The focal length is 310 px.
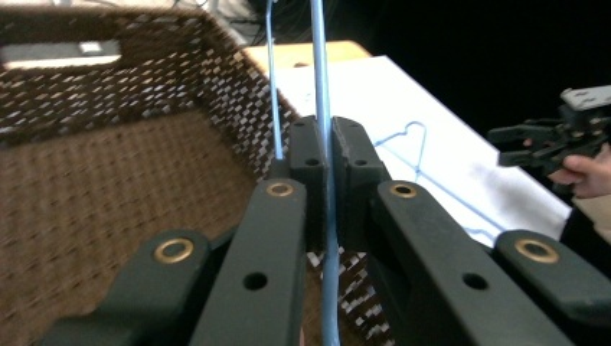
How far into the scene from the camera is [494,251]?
0.06 m

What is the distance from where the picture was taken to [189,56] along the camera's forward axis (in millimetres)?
339

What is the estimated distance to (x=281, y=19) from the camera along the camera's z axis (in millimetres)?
1897

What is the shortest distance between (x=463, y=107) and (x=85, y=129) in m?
1.29

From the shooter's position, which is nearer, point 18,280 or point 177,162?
point 18,280

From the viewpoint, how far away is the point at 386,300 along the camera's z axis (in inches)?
3.02

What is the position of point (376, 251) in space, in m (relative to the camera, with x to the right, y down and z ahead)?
(0.020, 0.021, 0.084)

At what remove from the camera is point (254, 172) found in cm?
33.6

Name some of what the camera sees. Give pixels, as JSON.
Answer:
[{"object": "wire", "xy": [320, 71]}]

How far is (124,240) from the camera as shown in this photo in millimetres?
256

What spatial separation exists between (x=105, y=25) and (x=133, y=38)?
25 millimetres

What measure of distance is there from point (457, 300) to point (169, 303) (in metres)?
0.05

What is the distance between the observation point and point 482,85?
1186mm

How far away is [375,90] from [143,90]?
43.2cm

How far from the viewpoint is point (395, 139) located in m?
0.53

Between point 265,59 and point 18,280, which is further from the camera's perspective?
point 265,59

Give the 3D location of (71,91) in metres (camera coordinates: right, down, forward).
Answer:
(-0.212, -0.074, 0.282)

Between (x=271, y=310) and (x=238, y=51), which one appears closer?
(x=271, y=310)
